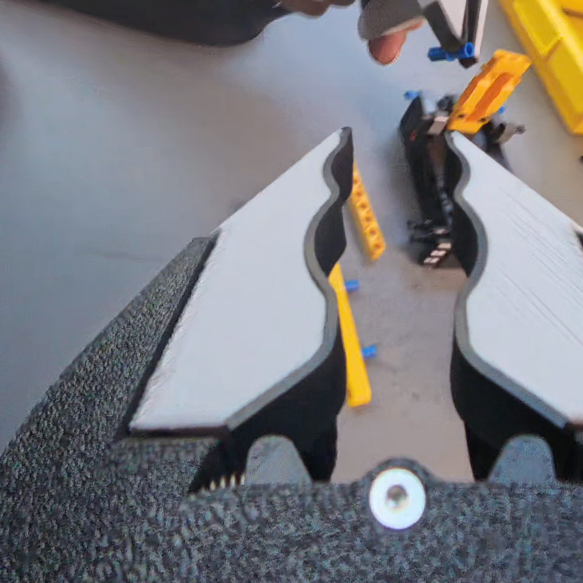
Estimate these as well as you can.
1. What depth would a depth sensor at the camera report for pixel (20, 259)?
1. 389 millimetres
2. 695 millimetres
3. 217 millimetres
3.
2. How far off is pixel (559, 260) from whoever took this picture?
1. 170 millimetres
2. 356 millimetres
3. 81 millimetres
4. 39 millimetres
3.
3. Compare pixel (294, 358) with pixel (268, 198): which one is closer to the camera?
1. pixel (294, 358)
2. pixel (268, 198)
1.
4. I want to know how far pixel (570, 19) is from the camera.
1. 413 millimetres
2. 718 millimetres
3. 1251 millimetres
1.
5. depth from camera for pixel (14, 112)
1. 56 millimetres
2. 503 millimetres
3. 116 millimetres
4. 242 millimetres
4.
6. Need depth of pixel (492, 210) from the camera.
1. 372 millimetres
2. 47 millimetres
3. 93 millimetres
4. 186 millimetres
3.
